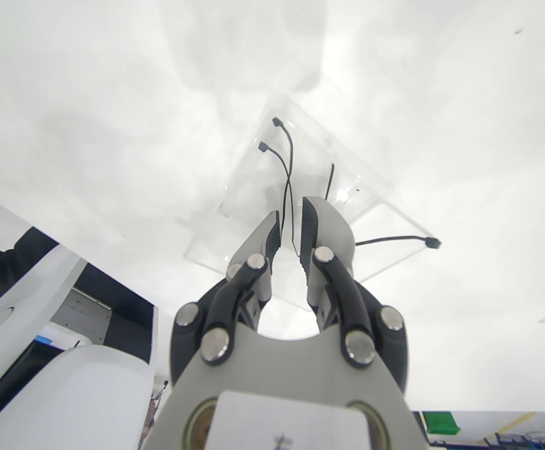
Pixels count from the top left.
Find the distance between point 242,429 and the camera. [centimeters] 4.1 cm
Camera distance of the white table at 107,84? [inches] 3.8 in
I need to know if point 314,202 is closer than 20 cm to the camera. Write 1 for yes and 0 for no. 1
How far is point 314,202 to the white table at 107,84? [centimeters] 12.5 cm
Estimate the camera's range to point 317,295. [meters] 0.083 m
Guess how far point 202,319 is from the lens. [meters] 0.068 m
